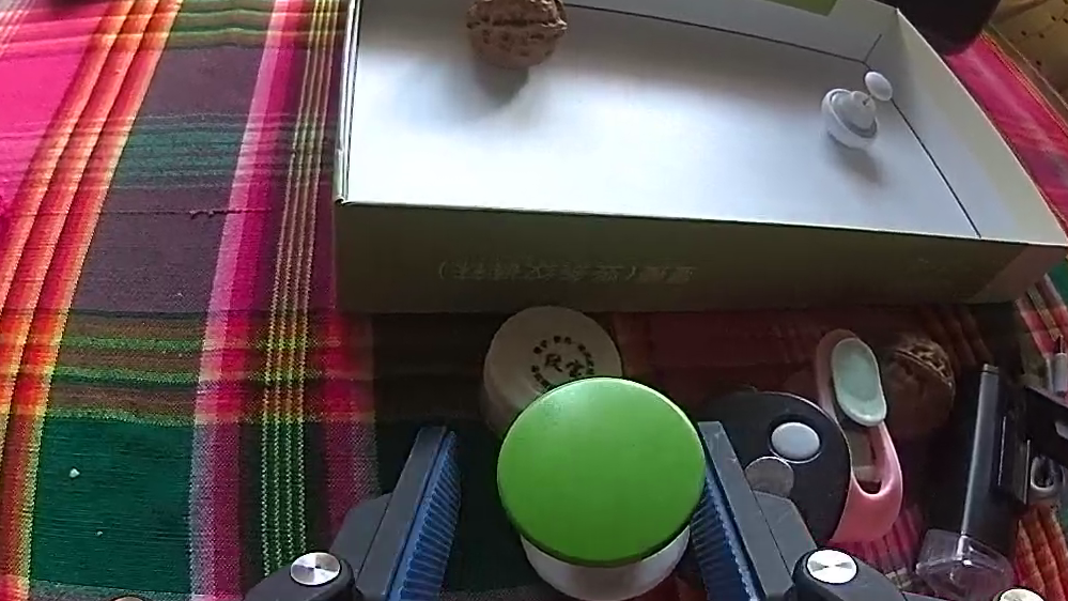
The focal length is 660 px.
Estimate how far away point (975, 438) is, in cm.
14.5
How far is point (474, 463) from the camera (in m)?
0.130
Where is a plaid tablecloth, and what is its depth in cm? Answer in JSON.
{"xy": [35, 296], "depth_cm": 11.9}
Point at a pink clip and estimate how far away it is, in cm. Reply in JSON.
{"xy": [863, 435], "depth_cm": 13.8}
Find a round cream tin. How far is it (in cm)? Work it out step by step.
Pixel: (548, 364)
Edge pixels: (482, 387), (602, 327)
Size in the image = √((602 - 482)² + (387 - 327)²) = 134 px
Actual size ≈ 2.7 cm
Depth = focal length × actual size / size in the image = 660 × 2.7 / 134 = 13.3 cm
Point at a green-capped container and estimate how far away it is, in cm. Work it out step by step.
Pixel: (599, 499)
Edge pixels: (516, 531), (702, 442)
Size in the image = √((702 - 516)² + (531 - 442)²) = 206 px
Actual size ≈ 3.3 cm
Depth = focal length × actual size / size in the image = 660 × 3.3 / 206 = 10.6 cm
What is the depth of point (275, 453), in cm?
11.9
